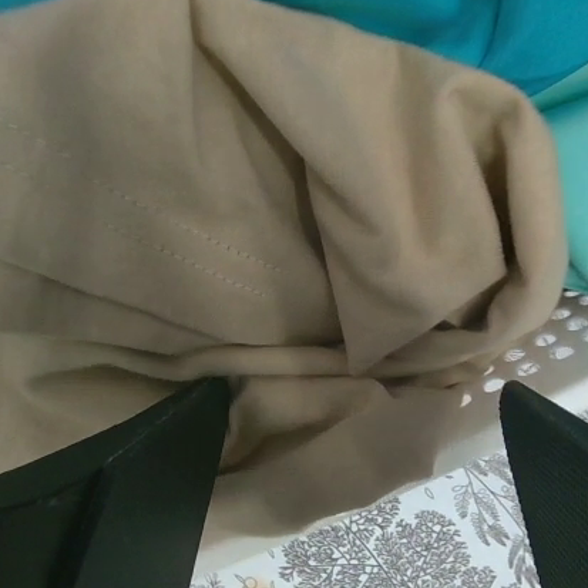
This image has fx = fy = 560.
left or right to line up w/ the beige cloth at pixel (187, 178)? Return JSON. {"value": "left"}
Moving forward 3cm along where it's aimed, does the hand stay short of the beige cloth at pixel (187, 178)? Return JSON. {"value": false}
